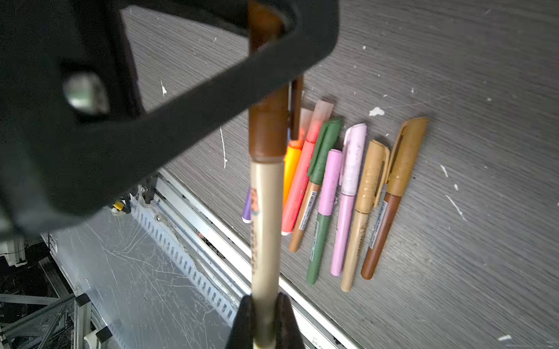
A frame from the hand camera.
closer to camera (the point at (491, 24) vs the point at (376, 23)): The point at (491, 24)
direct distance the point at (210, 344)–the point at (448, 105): 0.424 meters
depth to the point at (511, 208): 0.164 meters
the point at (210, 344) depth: 0.361 meters
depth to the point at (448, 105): 0.171 meters
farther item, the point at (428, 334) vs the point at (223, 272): The point at (223, 272)
